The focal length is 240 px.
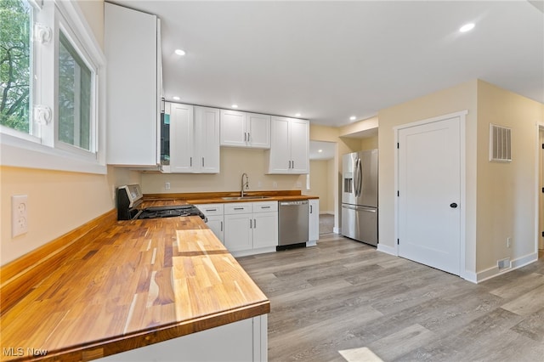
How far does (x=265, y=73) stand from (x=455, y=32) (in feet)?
5.85

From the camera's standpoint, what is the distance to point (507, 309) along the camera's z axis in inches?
88.3

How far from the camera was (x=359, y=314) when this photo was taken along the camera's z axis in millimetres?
2145

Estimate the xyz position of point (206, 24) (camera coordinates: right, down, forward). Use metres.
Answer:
(-0.53, -1.26, 1.91)

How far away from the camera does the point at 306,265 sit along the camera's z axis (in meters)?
3.40

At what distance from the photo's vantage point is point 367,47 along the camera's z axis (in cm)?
220

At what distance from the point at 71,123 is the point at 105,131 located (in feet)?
1.30

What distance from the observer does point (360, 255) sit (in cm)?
388

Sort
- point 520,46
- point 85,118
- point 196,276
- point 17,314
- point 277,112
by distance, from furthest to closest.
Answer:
point 277,112 > point 520,46 > point 85,118 > point 196,276 > point 17,314

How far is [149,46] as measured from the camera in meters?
1.78

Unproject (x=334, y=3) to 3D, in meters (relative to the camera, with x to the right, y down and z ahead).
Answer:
(0.44, -1.25, 1.67)

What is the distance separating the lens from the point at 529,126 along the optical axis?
11.4ft

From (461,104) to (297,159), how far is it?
103 inches

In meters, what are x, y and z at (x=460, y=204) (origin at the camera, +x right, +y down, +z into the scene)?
(2.38, 0.30, 3.00)

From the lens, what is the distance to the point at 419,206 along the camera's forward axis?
3492 mm

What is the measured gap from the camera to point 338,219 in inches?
219

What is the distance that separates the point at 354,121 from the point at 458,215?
267cm

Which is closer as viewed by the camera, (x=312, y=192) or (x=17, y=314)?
(x=17, y=314)

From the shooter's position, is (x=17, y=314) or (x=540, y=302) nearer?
(x=17, y=314)

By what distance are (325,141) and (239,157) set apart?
2104mm

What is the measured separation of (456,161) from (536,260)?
2.30 m

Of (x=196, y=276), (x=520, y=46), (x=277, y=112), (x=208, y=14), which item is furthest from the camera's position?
(x=277, y=112)

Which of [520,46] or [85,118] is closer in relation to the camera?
[85,118]
